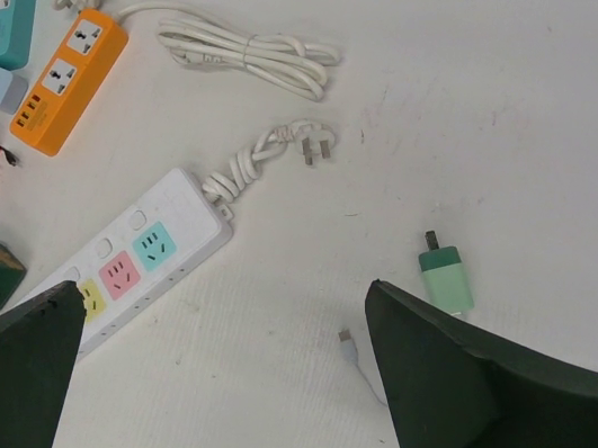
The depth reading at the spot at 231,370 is 15.9 in.
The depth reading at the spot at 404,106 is 16.6 in.
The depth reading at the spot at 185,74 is 18.8 in.
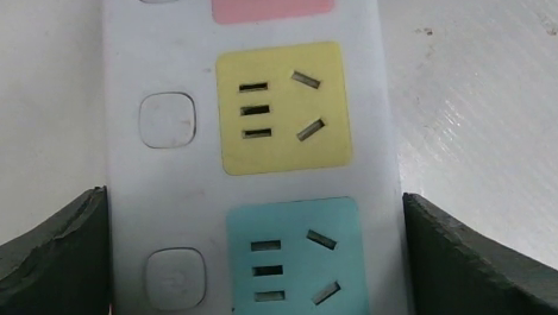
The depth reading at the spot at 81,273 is 4.2 in.
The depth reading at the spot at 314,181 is 4.9 in.
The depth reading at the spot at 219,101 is 5.0 in.
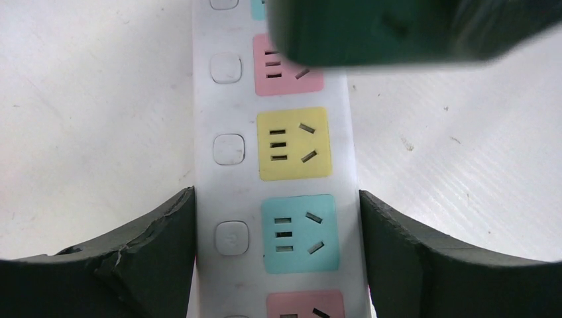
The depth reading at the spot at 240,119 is 5.0 in.
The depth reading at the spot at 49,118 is 6.3 in.
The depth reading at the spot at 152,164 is 6.2 in.
